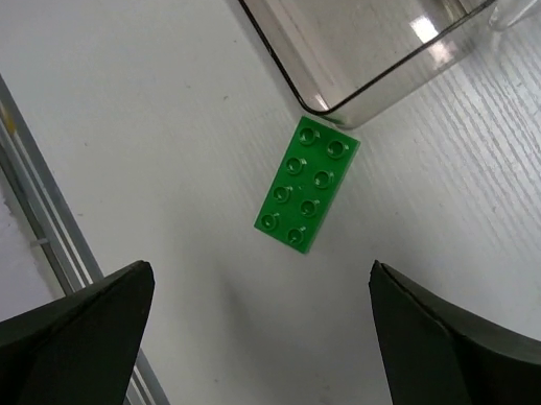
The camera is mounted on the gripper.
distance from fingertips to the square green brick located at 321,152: 8.0 centimetres
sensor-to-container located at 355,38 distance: 19.9 centimetres
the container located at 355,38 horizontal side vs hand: Right
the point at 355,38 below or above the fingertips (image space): Above
